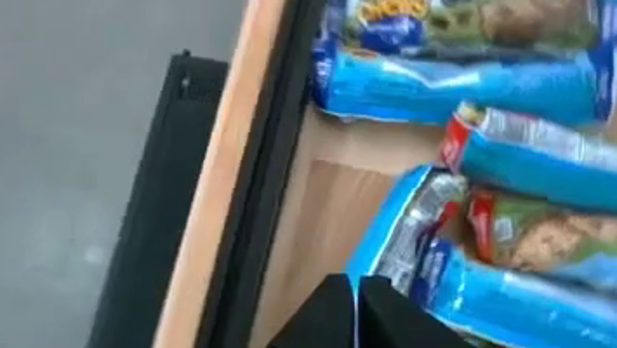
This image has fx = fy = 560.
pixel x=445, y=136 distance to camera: 24.8 centimetres
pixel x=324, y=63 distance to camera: 26.0 centimetres
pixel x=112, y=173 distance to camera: 117.4 centimetres
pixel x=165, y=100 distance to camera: 67.1 centimetres
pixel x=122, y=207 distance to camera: 115.1 centimetres
